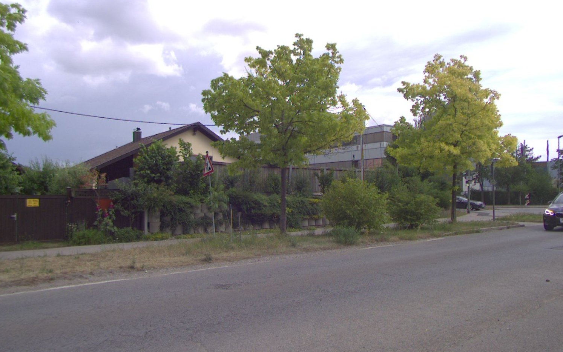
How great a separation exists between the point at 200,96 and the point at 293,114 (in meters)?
2.92

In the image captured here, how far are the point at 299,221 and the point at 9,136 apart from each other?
521 inches

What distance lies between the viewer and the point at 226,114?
11.8 m

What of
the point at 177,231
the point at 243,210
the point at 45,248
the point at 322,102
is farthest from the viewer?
the point at 243,210

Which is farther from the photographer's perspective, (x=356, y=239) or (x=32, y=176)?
(x=32, y=176)

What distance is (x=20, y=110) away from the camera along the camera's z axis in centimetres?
774

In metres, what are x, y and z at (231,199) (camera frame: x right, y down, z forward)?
(-2.31, 1.01, 16.86)

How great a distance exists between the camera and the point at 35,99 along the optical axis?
6.82 metres

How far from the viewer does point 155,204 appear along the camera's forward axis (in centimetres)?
1425

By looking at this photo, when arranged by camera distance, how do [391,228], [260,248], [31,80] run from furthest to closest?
[391,228]
[260,248]
[31,80]

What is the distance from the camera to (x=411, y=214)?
14.7 m

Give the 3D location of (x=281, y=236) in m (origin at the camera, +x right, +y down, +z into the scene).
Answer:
(0.00, 1.77, 11.34)

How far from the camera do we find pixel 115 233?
1302cm

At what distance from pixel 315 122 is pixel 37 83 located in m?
7.26

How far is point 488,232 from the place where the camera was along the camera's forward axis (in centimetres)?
1415

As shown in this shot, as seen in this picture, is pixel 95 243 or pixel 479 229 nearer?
pixel 95 243

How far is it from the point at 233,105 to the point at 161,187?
561 cm

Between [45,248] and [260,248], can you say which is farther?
[45,248]

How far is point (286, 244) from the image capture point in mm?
9860

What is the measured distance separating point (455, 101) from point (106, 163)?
29.9 m

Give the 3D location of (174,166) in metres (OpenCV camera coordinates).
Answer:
(-4.79, -0.40, 16.34)

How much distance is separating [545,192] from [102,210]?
180ft

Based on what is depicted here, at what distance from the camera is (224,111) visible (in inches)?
470
